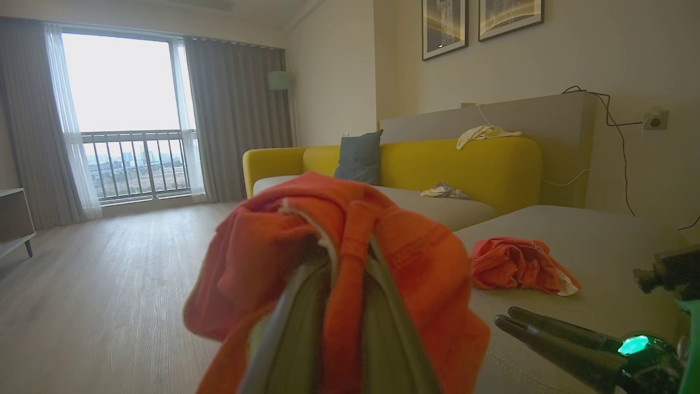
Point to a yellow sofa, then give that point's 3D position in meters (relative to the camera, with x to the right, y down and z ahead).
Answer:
(465, 164), at (0.629, -0.133, 1.429)

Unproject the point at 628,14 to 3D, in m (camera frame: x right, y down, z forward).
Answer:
(1.376, -0.860, 1.213)

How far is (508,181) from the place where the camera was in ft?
4.19

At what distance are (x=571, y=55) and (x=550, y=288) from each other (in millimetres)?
1580

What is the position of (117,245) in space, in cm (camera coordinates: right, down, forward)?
(-170.2, 41.5, 192.8)

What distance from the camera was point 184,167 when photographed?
3.25 m

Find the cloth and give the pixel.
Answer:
(339,246)

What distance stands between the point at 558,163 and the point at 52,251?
129.29 inches

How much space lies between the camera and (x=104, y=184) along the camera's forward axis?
9.149 feet

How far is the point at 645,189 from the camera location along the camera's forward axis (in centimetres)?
119.4

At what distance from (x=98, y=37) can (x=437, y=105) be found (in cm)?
345.9

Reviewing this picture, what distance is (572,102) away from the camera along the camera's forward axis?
1.23m

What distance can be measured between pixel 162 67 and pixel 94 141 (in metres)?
1.08

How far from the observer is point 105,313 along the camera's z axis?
1.11 m

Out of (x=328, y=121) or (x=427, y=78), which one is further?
(x=328, y=121)

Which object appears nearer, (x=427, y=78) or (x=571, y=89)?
(x=571, y=89)

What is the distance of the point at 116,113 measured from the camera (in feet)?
9.15

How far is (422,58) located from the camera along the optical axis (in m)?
2.24

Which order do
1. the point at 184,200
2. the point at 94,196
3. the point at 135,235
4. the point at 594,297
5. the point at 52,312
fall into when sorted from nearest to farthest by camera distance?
the point at 594,297, the point at 52,312, the point at 135,235, the point at 94,196, the point at 184,200
